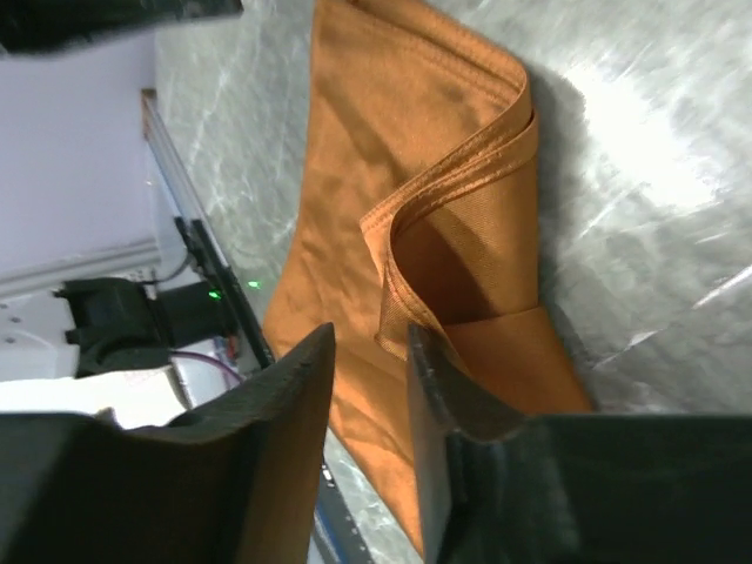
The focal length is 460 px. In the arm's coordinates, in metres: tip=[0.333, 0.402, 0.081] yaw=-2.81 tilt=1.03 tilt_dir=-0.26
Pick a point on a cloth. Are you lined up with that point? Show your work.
Cloth: at (416, 232)
Going straight down, the gripper lands at: (388, 329)
Error right in the image ≈ -0.003 m
Error up in the image ≈ 0.031 m
Image right, in the arm's axes = (cos(yaw), sin(yaw)) = (cos(-2.81), sin(-2.81)) = (-0.946, -0.326)
Image up, in the arm's axes = (-sin(yaw), cos(yaw)) = (0.326, -0.946)
Move = error right × image right + error up × image up = -0.003 × (-0.946, -0.326) + 0.031 × (0.326, -0.946) = (0.013, -0.028) m
New position = tip + move = (0.333, 0.402) + (0.013, -0.028) = (0.346, 0.374) m
Distance to move = √(0.013² + (-0.028)²) = 0.031 m
Lined up (within 0.02 m)? 0.031 ≥ 0.02, so no
